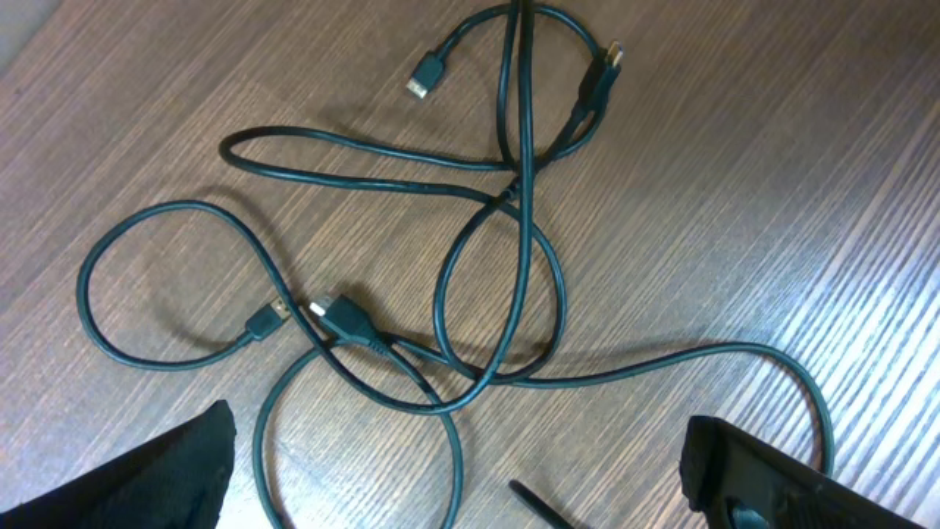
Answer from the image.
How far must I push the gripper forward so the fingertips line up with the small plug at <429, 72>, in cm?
25.0 cm
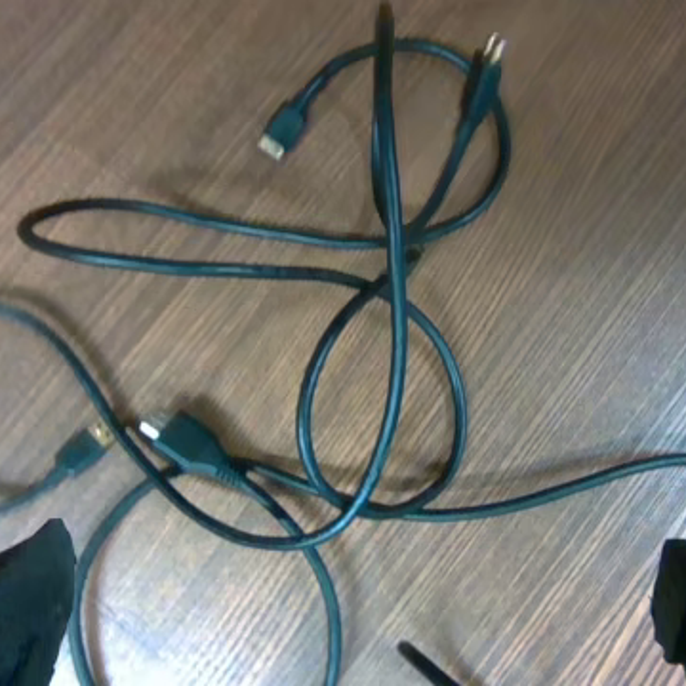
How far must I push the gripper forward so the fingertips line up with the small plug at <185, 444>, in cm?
16.1 cm
